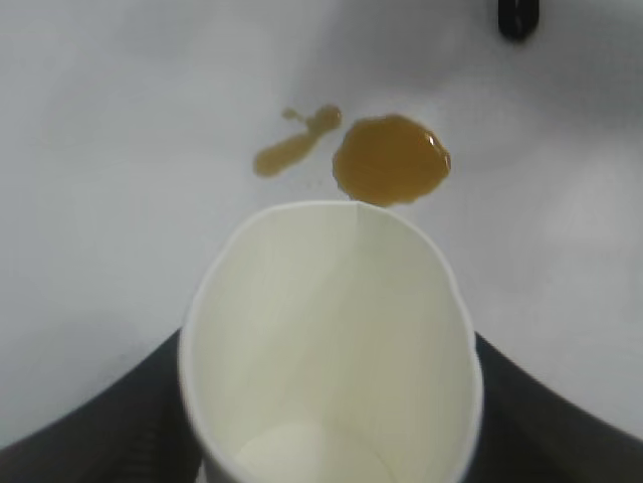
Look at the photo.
How do point (x=148, y=342) and point (x=471, y=424) compare, which is closer to the camera?
=> point (x=471, y=424)
Could you estimate how far point (x=169, y=54) is from the camera? A rough figure will do.
=> 289 millimetres
Point (x=548, y=77) is how far from the camera? A rough figure will do.
=> 273 millimetres
What's the 3D distance point (x=169, y=54) to point (x=471, y=424)? A rough figure will do.
=> 261 millimetres
How far into the scene is point (x=614, y=155), counting from the camera? A rough figure will do.
=> 266 millimetres
